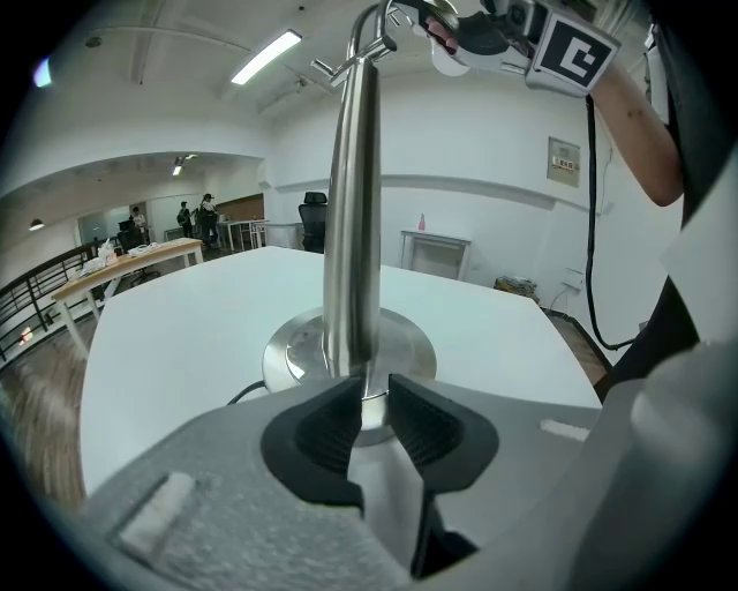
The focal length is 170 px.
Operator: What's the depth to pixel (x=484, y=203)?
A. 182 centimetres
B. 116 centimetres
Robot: A.
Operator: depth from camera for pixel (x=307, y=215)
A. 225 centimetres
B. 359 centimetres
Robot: A.
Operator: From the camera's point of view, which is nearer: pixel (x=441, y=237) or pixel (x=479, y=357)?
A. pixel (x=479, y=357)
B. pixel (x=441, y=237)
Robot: A.
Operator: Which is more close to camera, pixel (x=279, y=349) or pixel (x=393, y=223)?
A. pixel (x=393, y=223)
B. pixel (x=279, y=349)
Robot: B.
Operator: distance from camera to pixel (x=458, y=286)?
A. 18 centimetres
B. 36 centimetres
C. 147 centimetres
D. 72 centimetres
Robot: B.
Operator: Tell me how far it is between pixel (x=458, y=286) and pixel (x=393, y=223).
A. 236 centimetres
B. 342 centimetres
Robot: A.
